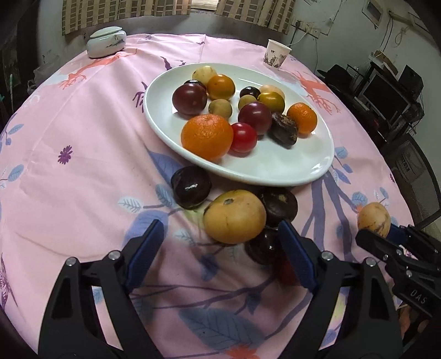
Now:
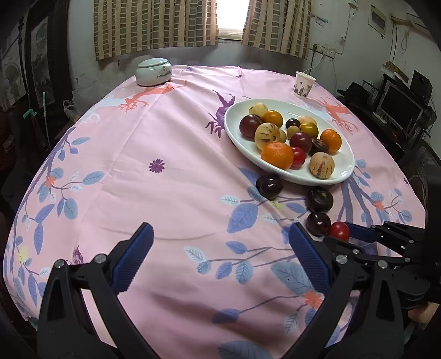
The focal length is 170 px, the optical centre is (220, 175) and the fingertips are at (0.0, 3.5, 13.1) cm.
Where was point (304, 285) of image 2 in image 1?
[230, 338]
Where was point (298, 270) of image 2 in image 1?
[222, 318]
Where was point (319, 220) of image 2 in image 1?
[270, 243]
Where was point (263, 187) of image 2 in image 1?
[178, 186]
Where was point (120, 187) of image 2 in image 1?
[31, 184]
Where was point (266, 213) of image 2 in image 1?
[180, 229]
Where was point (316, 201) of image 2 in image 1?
[268, 211]
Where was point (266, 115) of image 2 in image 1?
[211, 80]
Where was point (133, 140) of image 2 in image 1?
[55, 123]
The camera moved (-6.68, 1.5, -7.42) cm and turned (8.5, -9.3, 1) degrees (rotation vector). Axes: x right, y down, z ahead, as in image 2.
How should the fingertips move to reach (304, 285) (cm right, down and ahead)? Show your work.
Same point in image 1: (230, 338)
Lens distortion: too large to triangulate
Depth ≈ 13.4 cm
Right of the camera ≈ 8.9 cm
Down from the camera ≈ 11.6 cm
From the fingertips = (right, down, depth) − fingertips = (8.9, 11.6, 13.4) − (0.0, 3.5, 13.1) = (8.9, 8.1, 0.3) cm
Between the fingers? no
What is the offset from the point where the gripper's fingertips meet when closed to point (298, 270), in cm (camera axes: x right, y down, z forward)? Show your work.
Same point in image 1: (222, 318)
Lens distortion: too large to triangulate
Depth ≈ 14.7 cm
Right of the camera ≈ 8.4 cm
Down from the camera ≈ 10.1 cm
From the fingertips = (right, down, depth) − fingertips = (8.4, 10.1, 14.7) − (0.0, 3.5, 13.1) = (8.4, 6.6, 1.6) cm
Between the fingers? no
